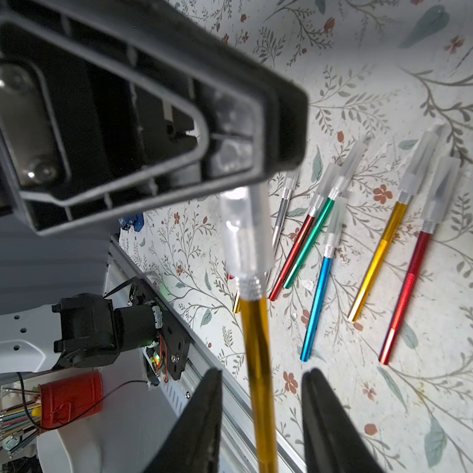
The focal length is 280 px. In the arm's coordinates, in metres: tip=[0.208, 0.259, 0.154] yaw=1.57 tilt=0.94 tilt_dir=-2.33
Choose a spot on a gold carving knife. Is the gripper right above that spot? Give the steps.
Gold carving knife: pixel (257, 347)
Where the gripper would land: (267, 384)
Error right in the image ≈ 0.009 m, ignoring height (the point only appears left of the landing spot because of the viewpoint)
Error up in the image ≈ 0.015 m
Image right, in the arm's axes = (cos(yaw), sin(yaw)) = (cos(1.57), sin(1.57)) = (0.001, 1.000)
Image up, in the arm's axes = (-sin(yaw), cos(yaw)) = (-1.000, 0.001)
Move = error right × image right + error up × image up = 0.009 × (0.001, 1.000) + 0.015 × (-1.000, 0.001) = (-0.015, 0.009) m
Goal = tip + move = (0.208, 0.259) + (-0.015, 0.009) = (0.193, 0.268) m
Length of the move = √((-0.015)² + 0.009²) = 0.017 m
Lined up (within 0.02 m)? 0.017 < 0.02, so yes
